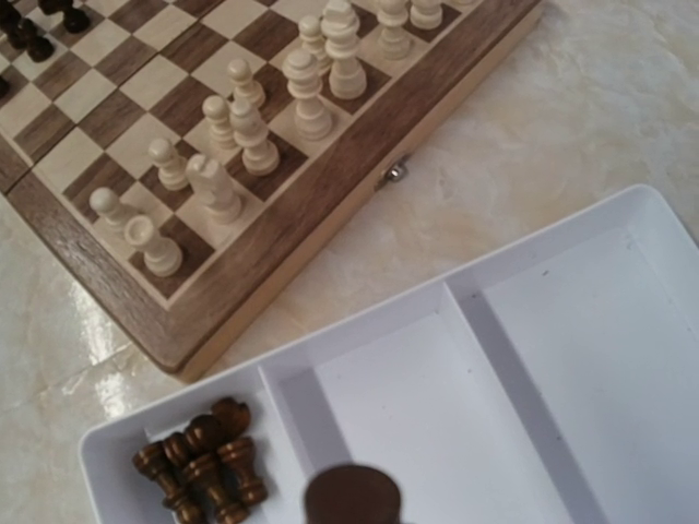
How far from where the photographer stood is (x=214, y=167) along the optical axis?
0.714 feet

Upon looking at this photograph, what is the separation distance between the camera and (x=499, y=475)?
0.216 m

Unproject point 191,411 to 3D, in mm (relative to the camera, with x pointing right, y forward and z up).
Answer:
(-64, 225, -62)

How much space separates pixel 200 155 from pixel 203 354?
83mm

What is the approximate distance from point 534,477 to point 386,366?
0.077 metres

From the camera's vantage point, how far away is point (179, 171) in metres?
0.249

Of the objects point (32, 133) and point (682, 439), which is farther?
point (32, 133)

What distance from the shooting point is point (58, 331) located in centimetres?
26.2

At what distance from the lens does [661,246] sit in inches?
9.12

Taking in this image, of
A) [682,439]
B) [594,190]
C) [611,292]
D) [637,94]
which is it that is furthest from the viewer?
[637,94]

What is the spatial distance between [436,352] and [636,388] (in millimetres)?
90

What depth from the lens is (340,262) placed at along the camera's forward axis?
0.858 feet

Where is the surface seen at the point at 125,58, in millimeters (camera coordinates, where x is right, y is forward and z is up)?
(-126, 297, 117)

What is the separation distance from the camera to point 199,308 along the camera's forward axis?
9.19 inches

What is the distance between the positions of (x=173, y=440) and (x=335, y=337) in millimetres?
80

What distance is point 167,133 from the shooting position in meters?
0.271

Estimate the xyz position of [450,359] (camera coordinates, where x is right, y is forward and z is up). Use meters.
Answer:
(0.046, 0.237, -0.042)

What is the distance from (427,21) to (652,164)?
0.140 m

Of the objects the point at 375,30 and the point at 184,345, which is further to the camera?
the point at 375,30

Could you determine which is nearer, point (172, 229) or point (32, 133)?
point (172, 229)

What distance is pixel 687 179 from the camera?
262mm

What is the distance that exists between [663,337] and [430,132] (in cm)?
15.0

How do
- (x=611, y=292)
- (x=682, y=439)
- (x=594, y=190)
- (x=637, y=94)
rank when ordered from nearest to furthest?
(x=682, y=439) → (x=611, y=292) → (x=594, y=190) → (x=637, y=94)
